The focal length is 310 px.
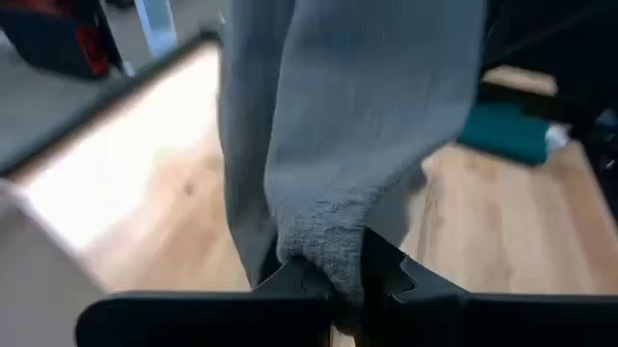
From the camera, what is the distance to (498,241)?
368mm

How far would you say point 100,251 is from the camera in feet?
1.075

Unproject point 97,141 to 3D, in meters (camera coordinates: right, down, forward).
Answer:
(-0.307, -0.050, 0.444)

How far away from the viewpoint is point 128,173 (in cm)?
40.5

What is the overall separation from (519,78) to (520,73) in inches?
0.92

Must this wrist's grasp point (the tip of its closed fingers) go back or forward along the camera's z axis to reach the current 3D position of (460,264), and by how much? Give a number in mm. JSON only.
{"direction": "forward", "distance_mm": 233}

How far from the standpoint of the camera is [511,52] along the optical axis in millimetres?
521

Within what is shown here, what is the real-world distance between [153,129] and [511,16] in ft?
1.972

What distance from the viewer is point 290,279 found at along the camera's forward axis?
0.206ft

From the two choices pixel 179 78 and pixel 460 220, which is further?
pixel 179 78

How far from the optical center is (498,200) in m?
0.414

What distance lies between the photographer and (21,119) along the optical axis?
174.6 centimetres

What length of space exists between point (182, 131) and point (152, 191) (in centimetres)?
11.8

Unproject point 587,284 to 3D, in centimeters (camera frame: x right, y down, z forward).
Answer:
(29.9, 11.8, 33.5)

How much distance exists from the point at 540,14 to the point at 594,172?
0.845 feet

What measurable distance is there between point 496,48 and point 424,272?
0.601 metres

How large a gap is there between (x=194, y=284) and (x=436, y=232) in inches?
10.85

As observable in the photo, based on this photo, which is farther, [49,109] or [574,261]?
[49,109]

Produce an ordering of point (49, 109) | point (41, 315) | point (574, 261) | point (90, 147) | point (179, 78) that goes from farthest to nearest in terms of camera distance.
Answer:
point (49, 109) > point (179, 78) > point (90, 147) > point (574, 261) > point (41, 315)

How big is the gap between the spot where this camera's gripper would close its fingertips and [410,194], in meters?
0.325

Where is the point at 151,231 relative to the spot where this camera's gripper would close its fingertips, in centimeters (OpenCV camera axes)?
(-18.9, 4.3, 23.8)

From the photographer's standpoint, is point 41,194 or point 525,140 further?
point 525,140

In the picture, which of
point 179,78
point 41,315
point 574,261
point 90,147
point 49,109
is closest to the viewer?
point 41,315

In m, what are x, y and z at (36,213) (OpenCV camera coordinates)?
(-0.316, 0.043, 0.355)

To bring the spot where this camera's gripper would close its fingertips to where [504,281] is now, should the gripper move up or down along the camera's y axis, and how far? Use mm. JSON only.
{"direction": "down", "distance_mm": 94}

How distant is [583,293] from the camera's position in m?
0.328

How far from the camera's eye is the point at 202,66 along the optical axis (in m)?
0.606
